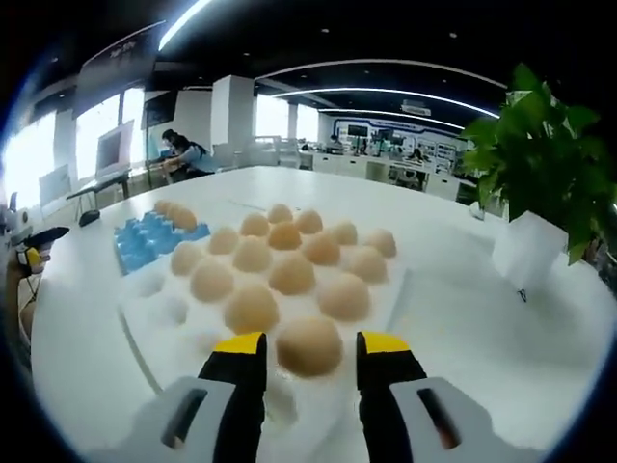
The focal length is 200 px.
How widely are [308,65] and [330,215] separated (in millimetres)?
4293

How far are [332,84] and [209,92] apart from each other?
311.5 cm

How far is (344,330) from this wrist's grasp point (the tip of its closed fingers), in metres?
0.01

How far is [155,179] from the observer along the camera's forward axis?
5.721ft

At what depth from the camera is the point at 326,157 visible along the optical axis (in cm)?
260.5

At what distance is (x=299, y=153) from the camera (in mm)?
2912

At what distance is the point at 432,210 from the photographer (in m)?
0.55

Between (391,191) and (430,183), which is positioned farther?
(430,183)

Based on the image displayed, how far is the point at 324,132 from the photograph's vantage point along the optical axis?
605.6 centimetres

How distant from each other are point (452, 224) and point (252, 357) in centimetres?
56.8

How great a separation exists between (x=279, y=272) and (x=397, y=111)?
22.259 ft

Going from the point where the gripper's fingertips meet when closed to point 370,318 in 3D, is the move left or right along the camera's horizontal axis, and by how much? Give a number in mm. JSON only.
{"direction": "right", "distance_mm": 33}

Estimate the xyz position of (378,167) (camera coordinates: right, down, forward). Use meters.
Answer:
(0.999, -1.069, 2.794)

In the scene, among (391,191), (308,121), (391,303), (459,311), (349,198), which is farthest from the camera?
(308,121)

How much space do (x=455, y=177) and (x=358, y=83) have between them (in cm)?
356.7

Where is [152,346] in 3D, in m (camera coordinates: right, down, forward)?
(-0.111, 0.075, 0.094)

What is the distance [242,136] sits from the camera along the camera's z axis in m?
4.00

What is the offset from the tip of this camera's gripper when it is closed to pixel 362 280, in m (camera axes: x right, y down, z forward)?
(0.029, -0.023, 0.027)

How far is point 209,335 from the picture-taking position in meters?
0.12

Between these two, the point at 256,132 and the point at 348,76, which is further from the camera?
the point at 256,132

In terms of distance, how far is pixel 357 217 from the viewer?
43.8cm

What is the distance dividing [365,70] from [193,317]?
466.8 cm

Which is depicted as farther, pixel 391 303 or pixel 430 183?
pixel 430 183

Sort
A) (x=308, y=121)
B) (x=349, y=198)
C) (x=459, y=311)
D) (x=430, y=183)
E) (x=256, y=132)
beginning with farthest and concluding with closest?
1. (x=308, y=121)
2. (x=256, y=132)
3. (x=430, y=183)
4. (x=349, y=198)
5. (x=459, y=311)

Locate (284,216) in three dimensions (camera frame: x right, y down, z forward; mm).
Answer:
(-38, -32, 291)

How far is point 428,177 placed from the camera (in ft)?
6.87

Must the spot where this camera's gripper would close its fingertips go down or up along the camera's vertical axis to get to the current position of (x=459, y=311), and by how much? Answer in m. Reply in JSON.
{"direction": "down", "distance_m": 0.031}
